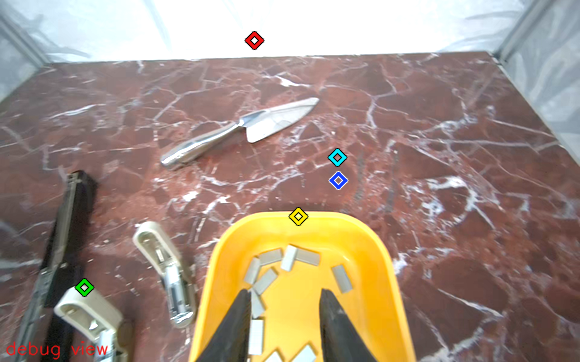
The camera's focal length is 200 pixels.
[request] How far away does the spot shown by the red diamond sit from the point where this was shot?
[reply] 508 millimetres.
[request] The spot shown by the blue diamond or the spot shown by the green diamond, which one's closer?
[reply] The spot shown by the green diamond.
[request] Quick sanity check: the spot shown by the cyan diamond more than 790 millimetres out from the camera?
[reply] No.
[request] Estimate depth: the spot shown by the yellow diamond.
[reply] 210 millimetres.
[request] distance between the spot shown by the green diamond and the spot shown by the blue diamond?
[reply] 304 millimetres.
